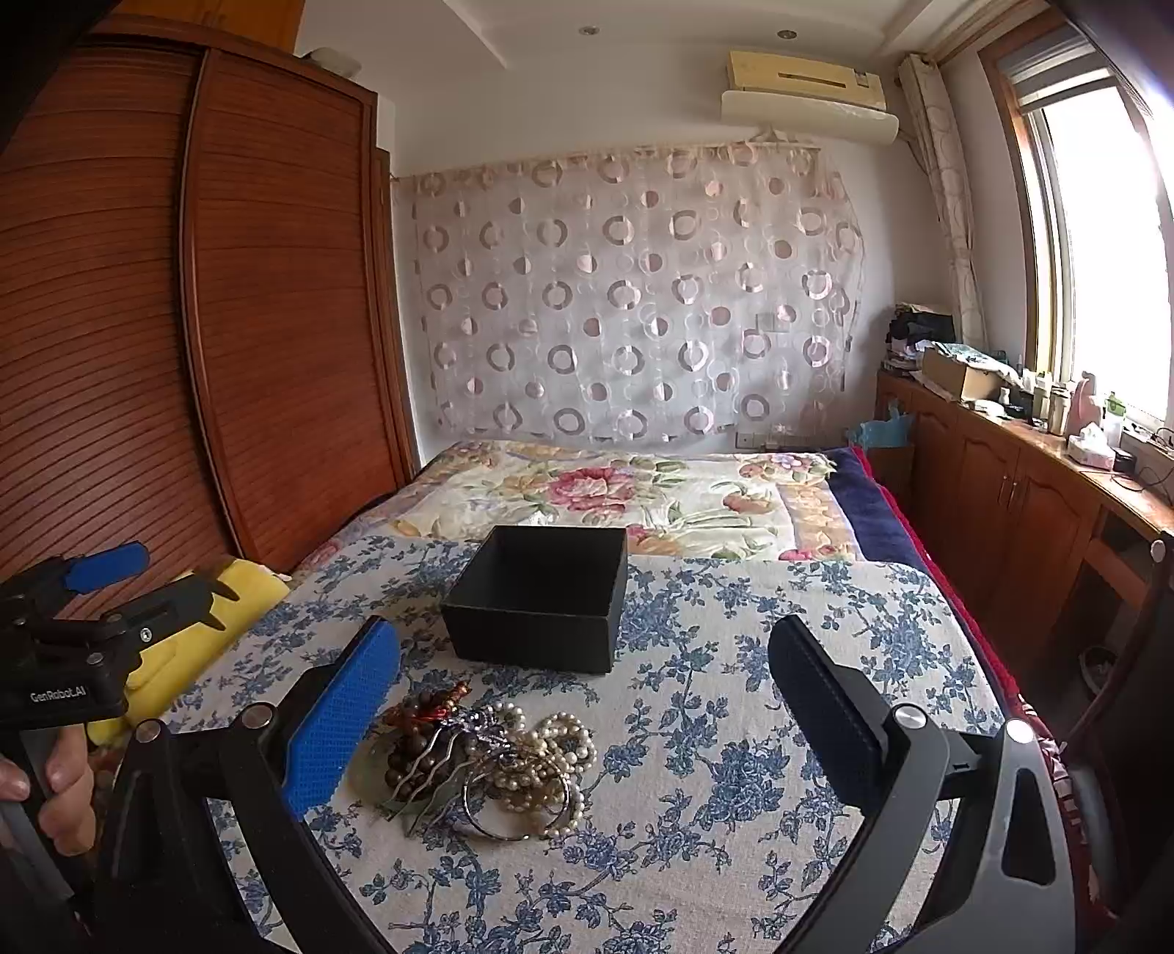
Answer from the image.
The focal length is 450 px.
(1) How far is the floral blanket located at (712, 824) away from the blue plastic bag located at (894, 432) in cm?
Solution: 188 cm
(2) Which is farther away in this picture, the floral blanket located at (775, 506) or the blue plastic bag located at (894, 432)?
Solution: The blue plastic bag
